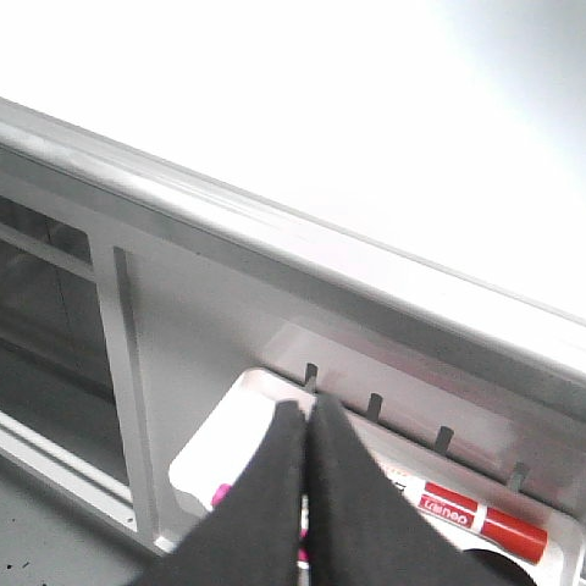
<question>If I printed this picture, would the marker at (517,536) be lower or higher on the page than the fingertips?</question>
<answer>Lower.</answer>
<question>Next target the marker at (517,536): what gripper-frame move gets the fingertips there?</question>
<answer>Right by 101mm, down by 151mm, forward by 133mm.</answer>
